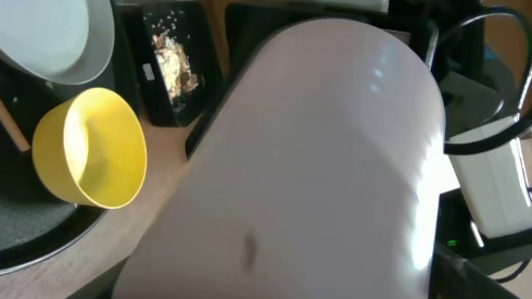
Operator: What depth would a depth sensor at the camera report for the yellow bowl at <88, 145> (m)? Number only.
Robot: 0.379
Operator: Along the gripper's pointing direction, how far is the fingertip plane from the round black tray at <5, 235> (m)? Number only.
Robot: 0.144
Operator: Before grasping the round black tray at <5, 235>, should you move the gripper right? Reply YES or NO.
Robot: NO
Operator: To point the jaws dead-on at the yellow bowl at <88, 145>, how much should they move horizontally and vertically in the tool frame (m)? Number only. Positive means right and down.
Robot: (-0.221, 0.103)
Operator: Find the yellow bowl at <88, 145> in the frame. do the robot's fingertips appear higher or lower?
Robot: lower
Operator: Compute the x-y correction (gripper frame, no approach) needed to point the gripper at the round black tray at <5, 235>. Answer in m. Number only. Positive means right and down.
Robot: (-0.229, 0.121)
